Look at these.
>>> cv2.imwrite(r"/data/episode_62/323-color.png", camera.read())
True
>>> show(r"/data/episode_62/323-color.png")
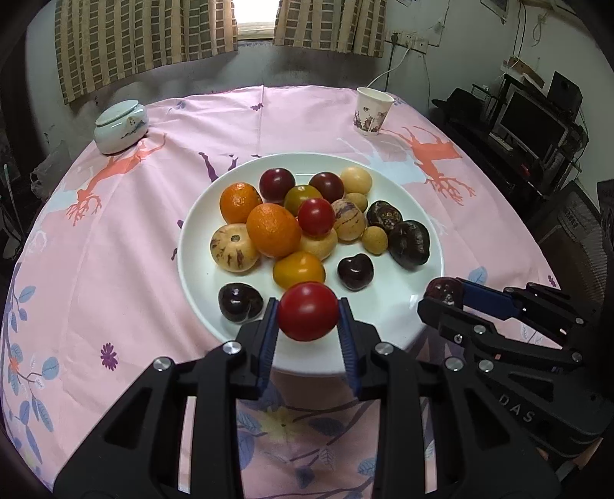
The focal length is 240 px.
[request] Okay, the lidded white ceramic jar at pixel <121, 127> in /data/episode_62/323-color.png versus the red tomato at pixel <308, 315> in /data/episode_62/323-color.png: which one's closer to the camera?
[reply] The red tomato.
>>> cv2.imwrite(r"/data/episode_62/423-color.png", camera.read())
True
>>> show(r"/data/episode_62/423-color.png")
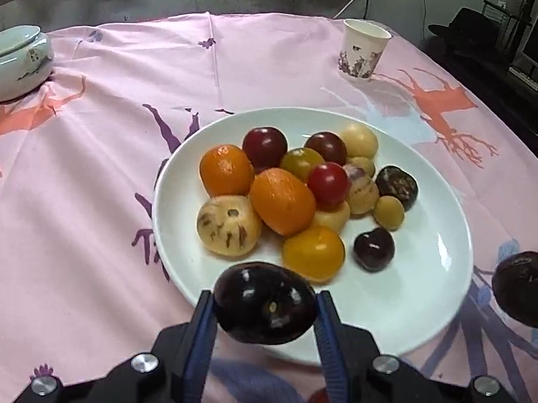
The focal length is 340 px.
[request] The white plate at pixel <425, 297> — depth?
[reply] Approx. 23.3 centimetres.
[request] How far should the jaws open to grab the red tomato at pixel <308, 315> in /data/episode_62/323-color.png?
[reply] Approx. 3.0 centimetres.
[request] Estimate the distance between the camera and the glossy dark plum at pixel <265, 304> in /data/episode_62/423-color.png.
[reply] Approx. 10.5 centimetres.
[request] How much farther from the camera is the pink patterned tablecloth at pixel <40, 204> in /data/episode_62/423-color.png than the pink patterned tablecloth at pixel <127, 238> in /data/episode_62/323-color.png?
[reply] 3.9 centimetres.
